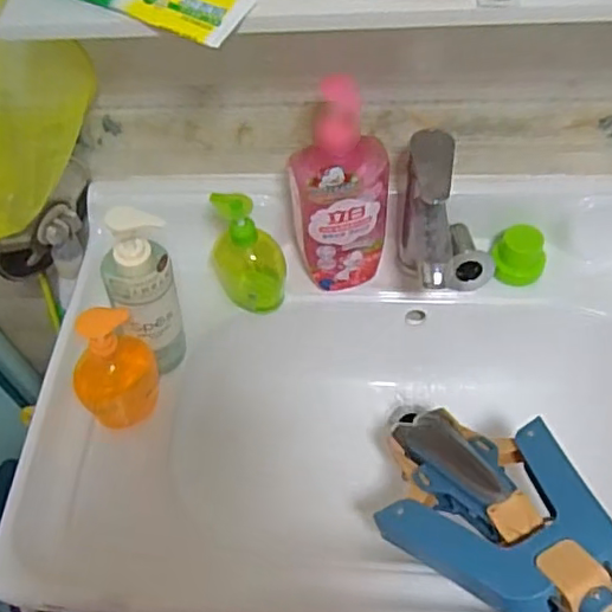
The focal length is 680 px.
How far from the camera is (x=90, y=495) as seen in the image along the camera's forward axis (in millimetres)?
692

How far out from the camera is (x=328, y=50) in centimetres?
68.7

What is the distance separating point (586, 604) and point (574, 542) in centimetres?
5.0

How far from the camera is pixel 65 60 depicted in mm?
636

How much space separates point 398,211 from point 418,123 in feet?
0.350

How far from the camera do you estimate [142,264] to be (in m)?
0.627

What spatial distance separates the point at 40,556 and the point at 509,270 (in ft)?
1.907

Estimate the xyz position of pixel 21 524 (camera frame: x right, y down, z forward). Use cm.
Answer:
(-27.2, 20.9, 63.9)

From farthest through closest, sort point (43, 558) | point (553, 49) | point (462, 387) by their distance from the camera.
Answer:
point (462, 387) → point (553, 49) → point (43, 558)

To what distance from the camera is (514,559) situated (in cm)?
55.9

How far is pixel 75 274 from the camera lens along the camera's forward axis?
82.9 centimetres

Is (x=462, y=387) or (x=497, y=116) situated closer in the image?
(x=497, y=116)

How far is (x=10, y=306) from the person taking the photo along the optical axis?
1.163m

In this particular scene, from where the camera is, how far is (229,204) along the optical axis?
688mm

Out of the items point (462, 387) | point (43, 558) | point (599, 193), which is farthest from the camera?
point (462, 387)

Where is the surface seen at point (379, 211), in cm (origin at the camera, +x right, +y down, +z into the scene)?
(7.8, -10.1, 73.0)

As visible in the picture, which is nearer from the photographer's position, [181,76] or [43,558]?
[43,558]

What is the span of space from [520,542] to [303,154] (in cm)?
41.2

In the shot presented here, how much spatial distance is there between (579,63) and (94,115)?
52.0cm

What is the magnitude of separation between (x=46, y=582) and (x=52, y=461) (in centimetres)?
12.4

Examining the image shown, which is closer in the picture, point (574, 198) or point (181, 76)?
point (181, 76)

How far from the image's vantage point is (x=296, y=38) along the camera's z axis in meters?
0.673

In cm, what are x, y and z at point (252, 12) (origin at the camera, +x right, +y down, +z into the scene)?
(-4.1, -22.5, 52.0)
